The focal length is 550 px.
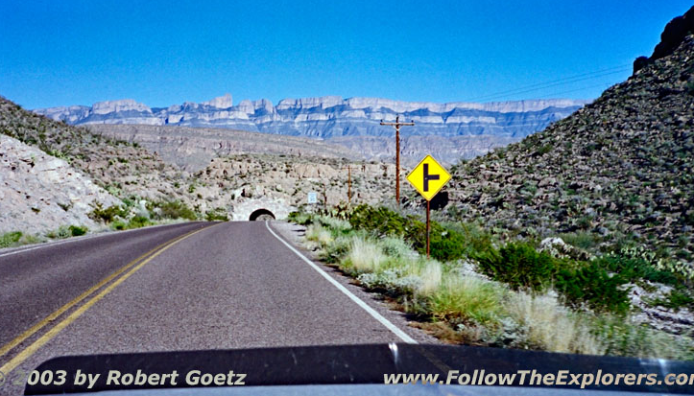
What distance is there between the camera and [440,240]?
15369 mm

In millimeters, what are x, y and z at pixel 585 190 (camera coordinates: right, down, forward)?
(11794, -380, 27336)

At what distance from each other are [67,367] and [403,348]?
128 inches

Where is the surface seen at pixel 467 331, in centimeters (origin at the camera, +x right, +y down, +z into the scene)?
(144, 159, 658)

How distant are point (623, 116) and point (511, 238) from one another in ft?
53.6

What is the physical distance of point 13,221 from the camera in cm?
2336

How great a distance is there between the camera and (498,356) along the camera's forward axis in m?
5.34

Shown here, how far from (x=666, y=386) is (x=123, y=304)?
23.0 feet

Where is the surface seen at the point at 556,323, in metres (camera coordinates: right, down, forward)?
(2.36, 1.42, 6.25)

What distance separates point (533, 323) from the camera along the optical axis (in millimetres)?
6260

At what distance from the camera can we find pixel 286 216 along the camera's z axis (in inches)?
3037

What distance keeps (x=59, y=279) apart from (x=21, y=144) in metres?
28.0

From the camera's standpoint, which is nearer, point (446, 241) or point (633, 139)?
point (446, 241)

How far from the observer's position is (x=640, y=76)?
39.8 meters

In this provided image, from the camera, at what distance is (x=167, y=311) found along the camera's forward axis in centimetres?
779

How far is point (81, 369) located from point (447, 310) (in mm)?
4494

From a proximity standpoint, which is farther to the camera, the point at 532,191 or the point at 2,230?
the point at 532,191

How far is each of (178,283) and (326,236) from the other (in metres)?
11.0

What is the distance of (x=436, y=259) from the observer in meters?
13.8

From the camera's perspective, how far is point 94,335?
6319mm

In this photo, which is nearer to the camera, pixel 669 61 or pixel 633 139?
pixel 633 139

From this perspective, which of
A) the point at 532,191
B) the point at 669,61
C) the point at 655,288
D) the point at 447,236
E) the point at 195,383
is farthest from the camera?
the point at 669,61

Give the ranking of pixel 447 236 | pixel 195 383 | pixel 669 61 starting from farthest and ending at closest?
pixel 669 61 → pixel 447 236 → pixel 195 383
